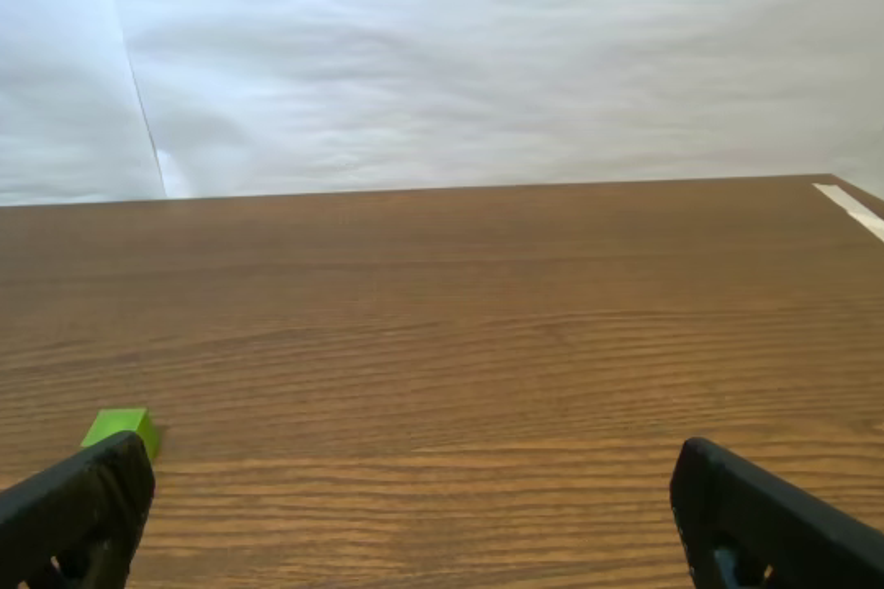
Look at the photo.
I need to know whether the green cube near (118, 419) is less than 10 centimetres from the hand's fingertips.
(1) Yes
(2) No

(2) No

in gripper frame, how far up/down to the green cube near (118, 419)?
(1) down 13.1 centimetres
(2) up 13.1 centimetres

(1) down 13.1 centimetres

